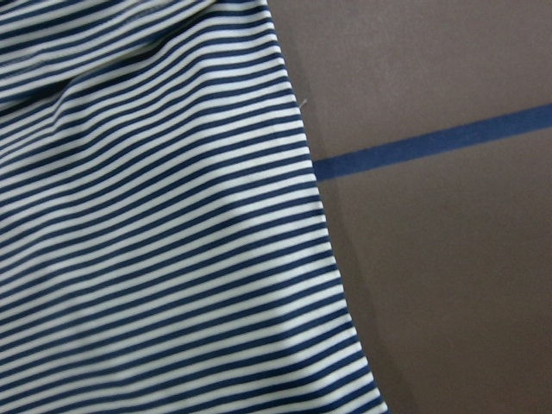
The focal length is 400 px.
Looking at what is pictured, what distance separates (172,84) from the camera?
19.2 cm

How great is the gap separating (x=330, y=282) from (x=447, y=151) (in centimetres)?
7.7

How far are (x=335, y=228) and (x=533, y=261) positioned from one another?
84mm

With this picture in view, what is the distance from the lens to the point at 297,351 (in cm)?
16.6

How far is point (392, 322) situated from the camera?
0.17 m

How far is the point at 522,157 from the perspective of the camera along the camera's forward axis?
0.562 ft

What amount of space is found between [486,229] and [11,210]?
0.751ft

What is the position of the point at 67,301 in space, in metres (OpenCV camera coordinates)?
(-0.101, 0.046, 0.192)

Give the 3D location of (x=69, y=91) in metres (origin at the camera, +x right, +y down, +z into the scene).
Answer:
(-0.104, -0.057, 0.199)

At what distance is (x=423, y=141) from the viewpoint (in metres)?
0.18

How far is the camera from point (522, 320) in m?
0.17

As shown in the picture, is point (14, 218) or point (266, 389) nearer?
point (266, 389)

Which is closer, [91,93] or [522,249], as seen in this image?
[522,249]

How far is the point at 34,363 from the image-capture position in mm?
193

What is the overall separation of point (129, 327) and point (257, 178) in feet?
0.30

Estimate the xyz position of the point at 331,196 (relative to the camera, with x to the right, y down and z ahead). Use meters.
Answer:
(0.025, -0.004, 0.182)

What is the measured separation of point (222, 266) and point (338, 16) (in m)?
0.13

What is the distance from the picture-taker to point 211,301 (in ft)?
0.58

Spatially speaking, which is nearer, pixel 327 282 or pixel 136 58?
pixel 327 282

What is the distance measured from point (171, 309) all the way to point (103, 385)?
4.9 cm

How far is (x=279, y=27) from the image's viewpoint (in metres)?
0.19
